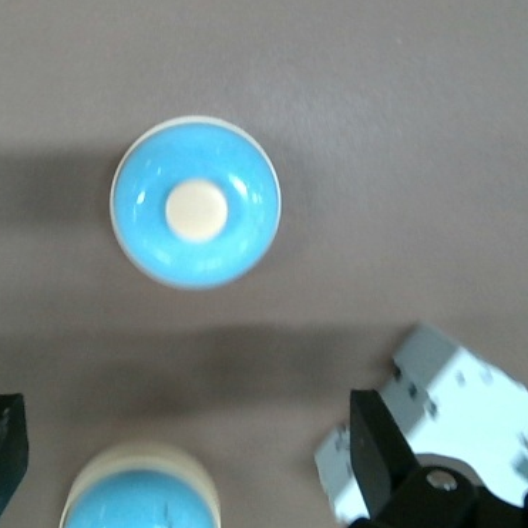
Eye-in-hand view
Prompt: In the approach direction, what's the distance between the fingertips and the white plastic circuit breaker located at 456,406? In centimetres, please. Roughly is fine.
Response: 2 centimetres

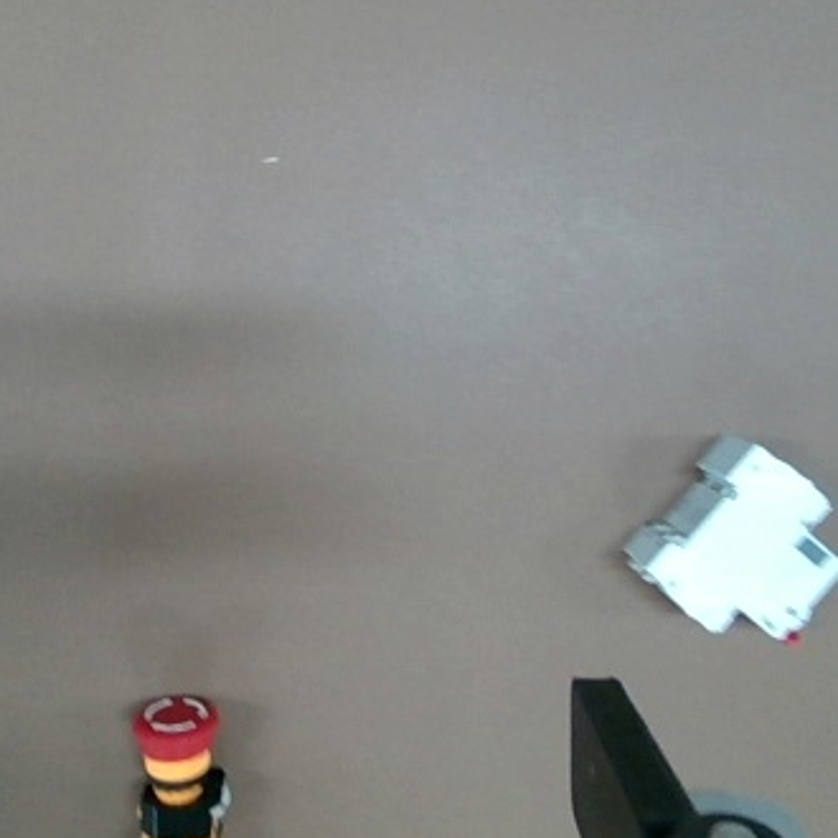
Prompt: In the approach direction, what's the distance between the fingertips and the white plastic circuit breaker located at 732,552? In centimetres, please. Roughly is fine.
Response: 25 centimetres

